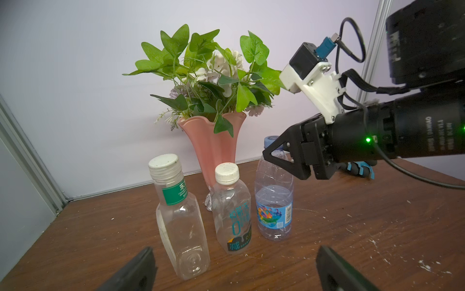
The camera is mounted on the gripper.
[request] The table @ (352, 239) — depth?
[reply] 0.329 meters
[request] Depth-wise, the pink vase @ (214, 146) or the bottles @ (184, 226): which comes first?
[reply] the bottles
